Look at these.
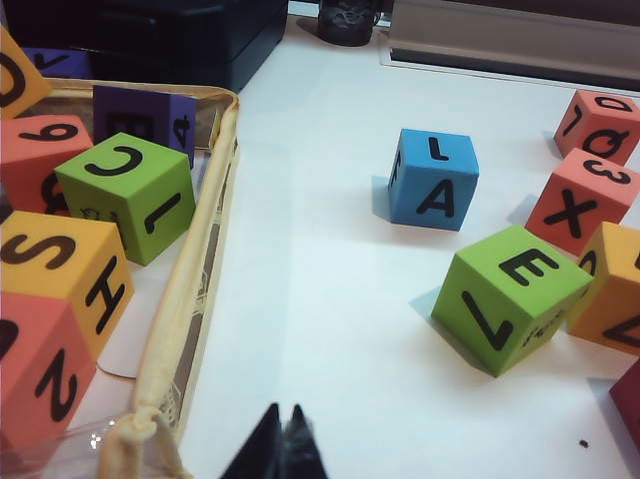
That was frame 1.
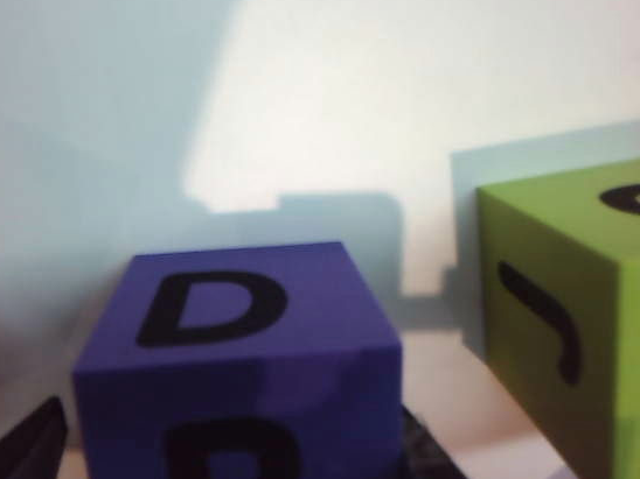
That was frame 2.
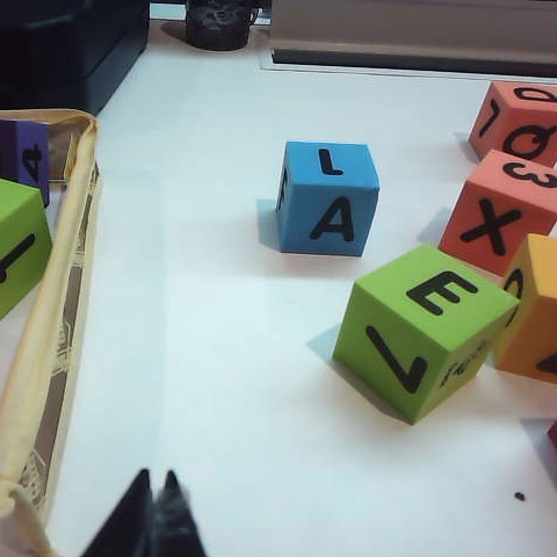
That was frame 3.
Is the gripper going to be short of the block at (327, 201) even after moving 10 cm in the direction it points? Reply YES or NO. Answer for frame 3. YES.
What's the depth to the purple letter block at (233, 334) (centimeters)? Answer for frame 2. 8.7 cm.
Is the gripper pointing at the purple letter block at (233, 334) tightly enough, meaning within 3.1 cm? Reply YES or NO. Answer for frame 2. YES.
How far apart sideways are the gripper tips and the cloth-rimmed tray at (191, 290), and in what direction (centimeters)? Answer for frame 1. Left by 5.2 cm.
